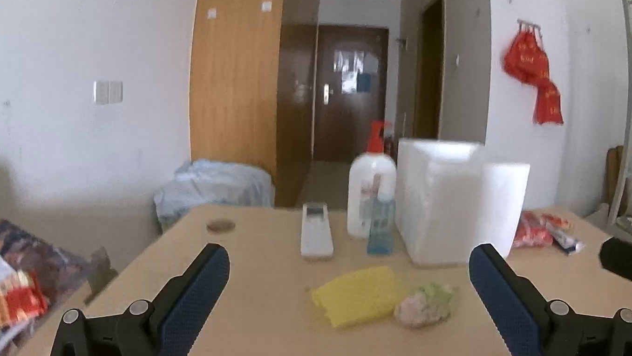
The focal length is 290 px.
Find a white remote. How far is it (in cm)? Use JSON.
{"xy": [316, 230], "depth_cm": 46.7}
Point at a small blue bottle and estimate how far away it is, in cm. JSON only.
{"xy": [381, 218], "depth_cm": 42.5}
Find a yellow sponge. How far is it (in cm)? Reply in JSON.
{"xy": [355, 295], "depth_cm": 29.6}
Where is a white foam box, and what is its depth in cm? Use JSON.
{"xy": [458, 208], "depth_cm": 37.0}
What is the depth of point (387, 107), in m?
4.069
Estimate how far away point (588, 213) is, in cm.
176.0
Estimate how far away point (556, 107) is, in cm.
146.8
